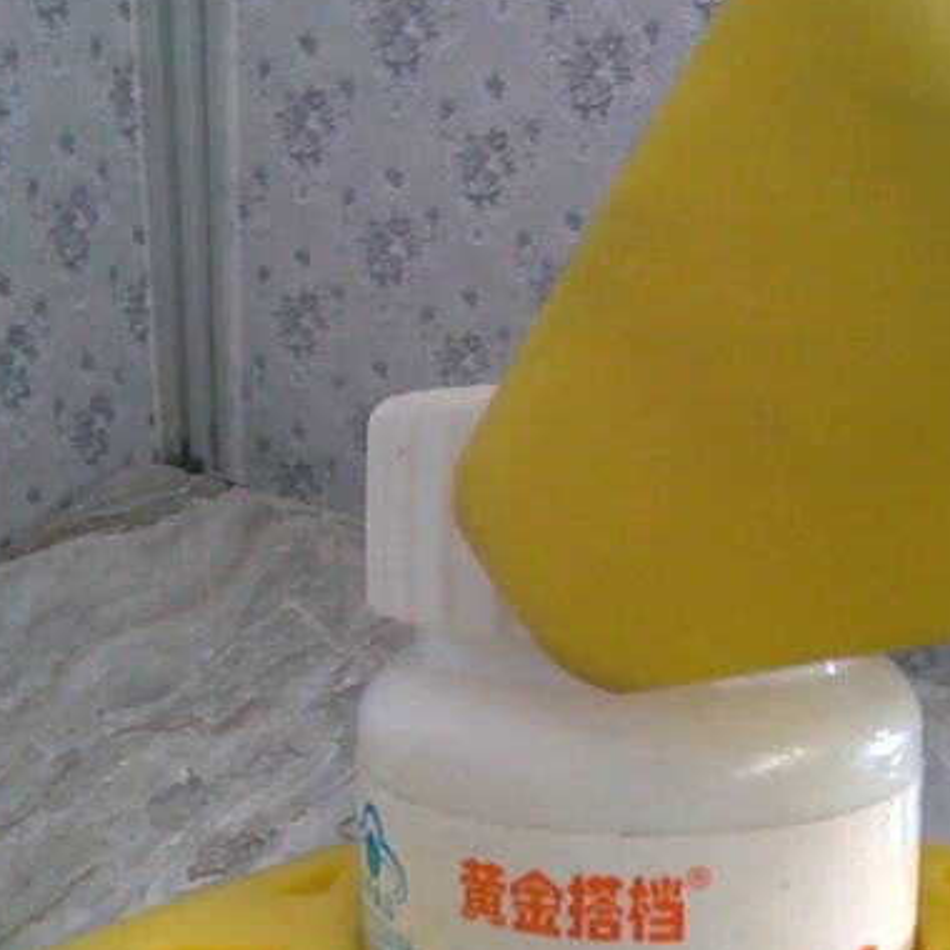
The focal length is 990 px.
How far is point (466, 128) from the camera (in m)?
0.583
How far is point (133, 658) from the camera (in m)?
0.505
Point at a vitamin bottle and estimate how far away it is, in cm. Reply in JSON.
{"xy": [636, 801], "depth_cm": 6.1}
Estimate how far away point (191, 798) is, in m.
0.439
